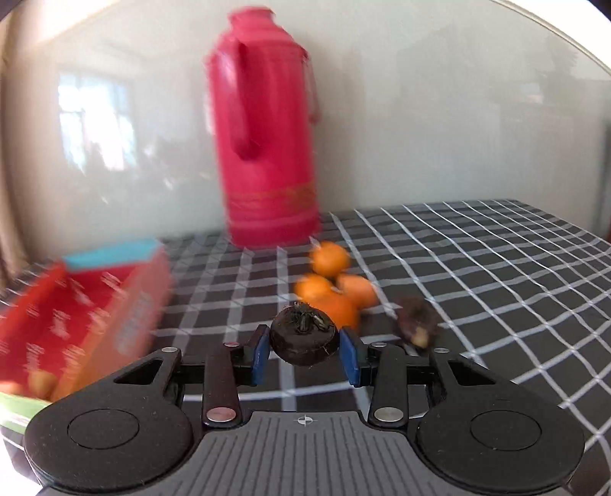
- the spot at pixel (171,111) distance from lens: 0.42 metres
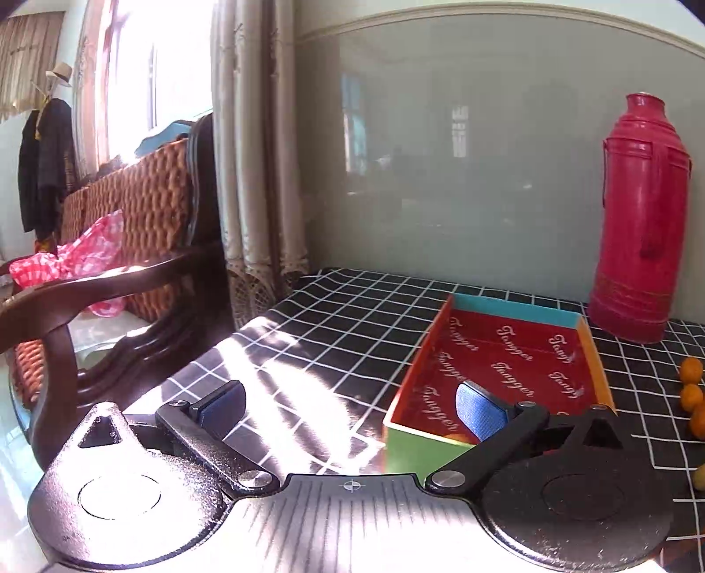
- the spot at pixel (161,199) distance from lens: 0.72 metres
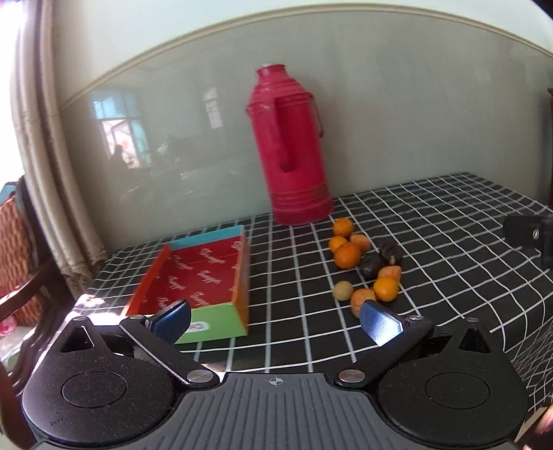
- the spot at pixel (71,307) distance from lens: 0.66 metres
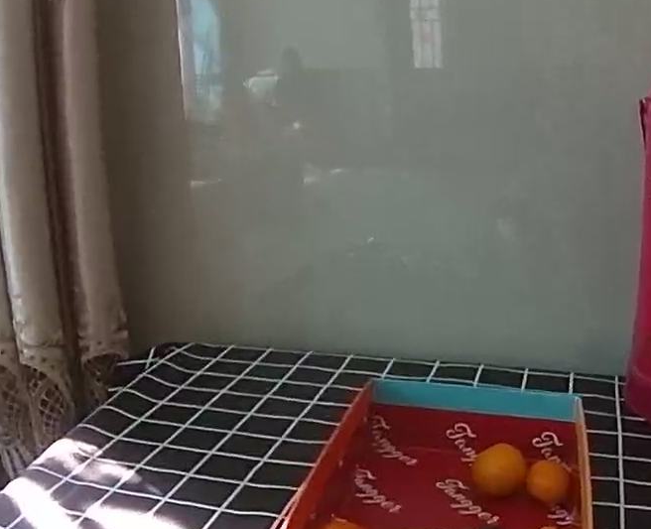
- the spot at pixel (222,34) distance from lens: 0.80 metres
